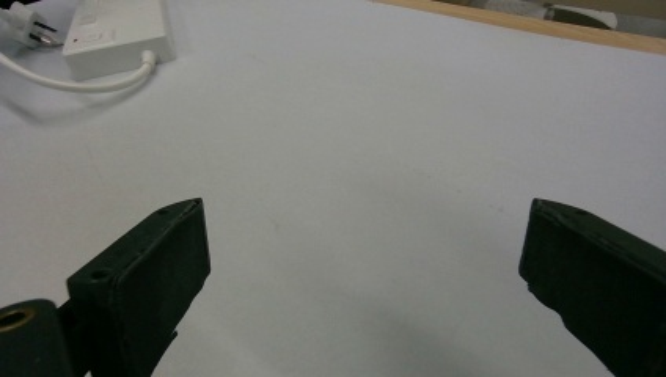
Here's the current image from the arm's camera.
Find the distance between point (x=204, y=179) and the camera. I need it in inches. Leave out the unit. 8.1
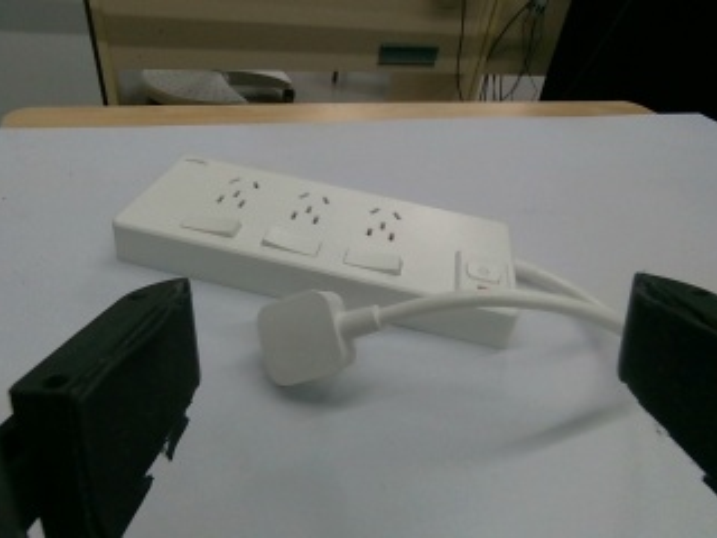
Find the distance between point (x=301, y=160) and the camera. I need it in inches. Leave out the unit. 15.1
